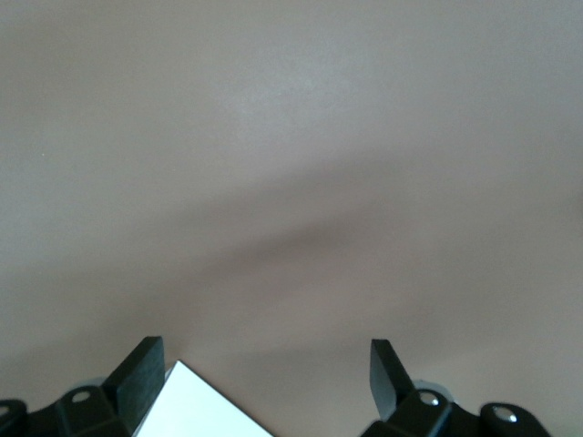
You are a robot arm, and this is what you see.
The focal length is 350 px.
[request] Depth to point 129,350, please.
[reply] 517 mm
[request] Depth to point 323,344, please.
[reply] 510 mm
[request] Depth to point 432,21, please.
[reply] 408 mm
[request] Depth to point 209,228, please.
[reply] 471 mm
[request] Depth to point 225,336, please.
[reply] 509 mm
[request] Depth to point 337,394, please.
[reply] 530 mm
